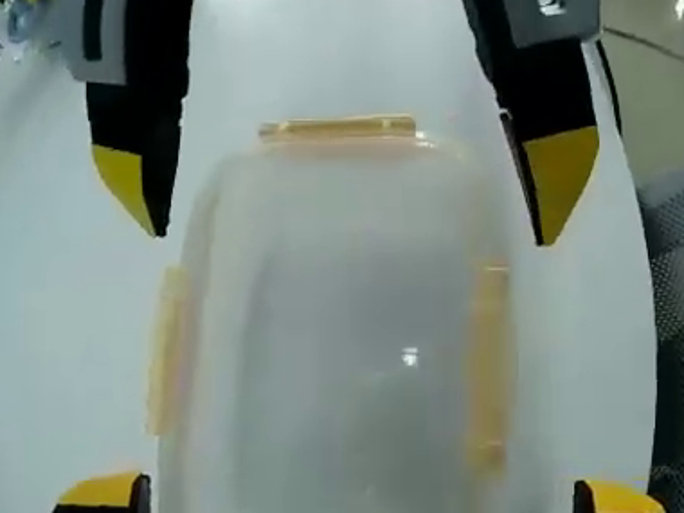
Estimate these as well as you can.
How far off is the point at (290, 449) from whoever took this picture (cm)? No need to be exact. 17 centimeters
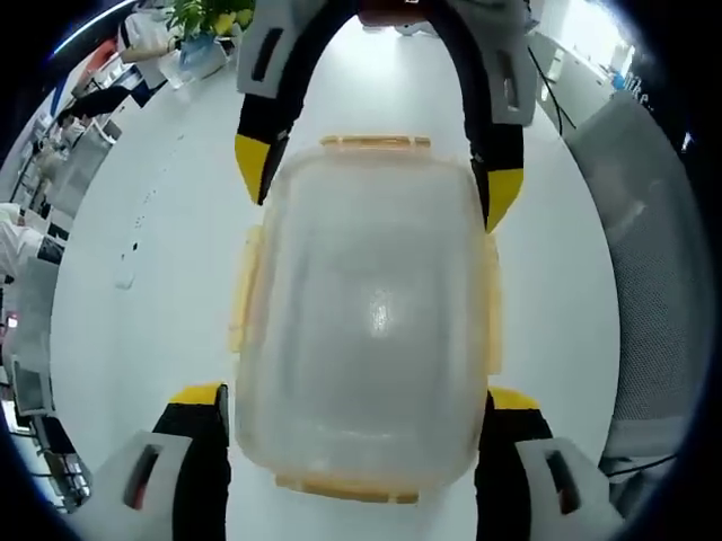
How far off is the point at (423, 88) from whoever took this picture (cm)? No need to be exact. 24 centimeters
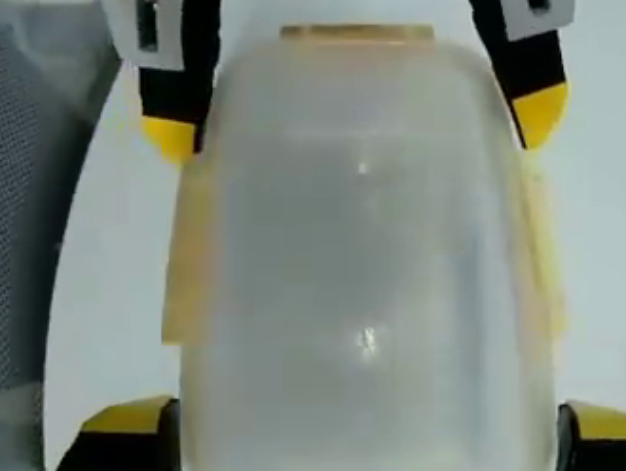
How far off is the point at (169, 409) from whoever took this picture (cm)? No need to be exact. 10 centimeters
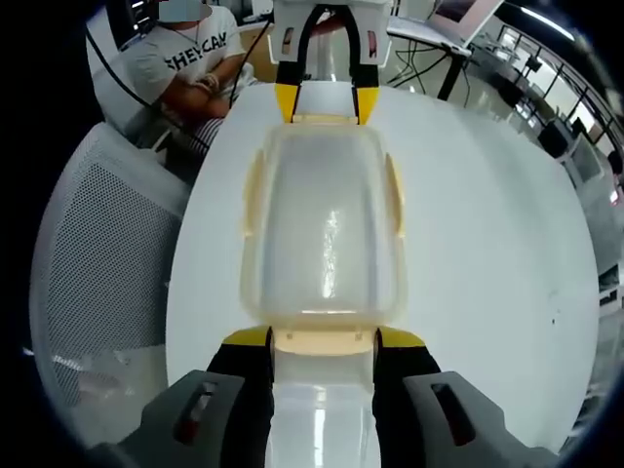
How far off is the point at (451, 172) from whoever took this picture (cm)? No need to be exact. 25 centimeters
